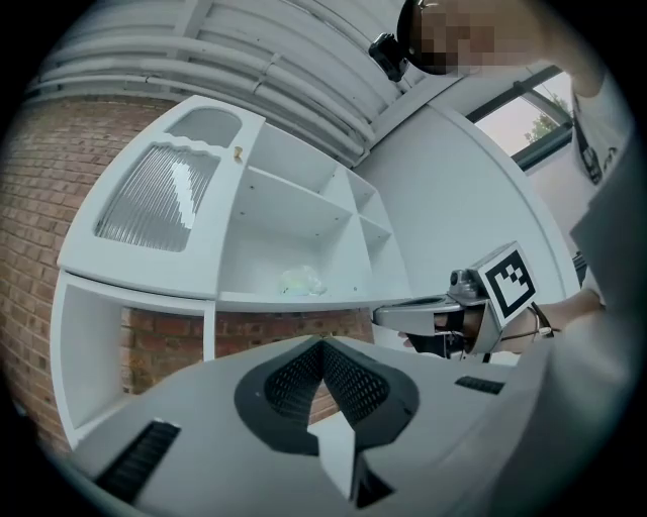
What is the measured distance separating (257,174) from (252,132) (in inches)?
6.91

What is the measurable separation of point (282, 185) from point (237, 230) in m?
0.244

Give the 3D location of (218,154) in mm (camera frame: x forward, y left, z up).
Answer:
(274, 245, 243)

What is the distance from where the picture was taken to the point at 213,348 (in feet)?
0.567

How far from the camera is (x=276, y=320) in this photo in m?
0.546

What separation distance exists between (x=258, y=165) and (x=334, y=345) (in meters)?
0.773

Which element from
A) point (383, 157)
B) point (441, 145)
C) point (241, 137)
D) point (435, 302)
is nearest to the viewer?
point (435, 302)

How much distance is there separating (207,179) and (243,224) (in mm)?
286

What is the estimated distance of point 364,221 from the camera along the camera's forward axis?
60.1cm

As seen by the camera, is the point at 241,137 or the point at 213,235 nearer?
the point at 213,235

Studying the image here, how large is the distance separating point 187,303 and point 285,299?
0.163 metres

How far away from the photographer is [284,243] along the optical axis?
615 millimetres

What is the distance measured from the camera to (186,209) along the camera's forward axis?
0.681ft

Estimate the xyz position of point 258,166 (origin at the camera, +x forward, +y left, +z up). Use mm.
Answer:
(609, 302, 428)

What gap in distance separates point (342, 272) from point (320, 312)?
0.817 ft

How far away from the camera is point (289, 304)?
297mm

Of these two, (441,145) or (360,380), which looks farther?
(441,145)

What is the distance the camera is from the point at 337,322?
718mm

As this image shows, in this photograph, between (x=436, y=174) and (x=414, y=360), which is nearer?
(x=414, y=360)

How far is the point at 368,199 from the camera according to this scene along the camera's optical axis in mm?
871

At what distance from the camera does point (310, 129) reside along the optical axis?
1.003 m

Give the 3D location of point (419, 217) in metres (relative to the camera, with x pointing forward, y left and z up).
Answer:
(0.908, -0.636, 0.276)

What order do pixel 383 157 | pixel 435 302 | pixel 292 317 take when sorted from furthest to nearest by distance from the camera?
1. pixel 383 157
2. pixel 292 317
3. pixel 435 302
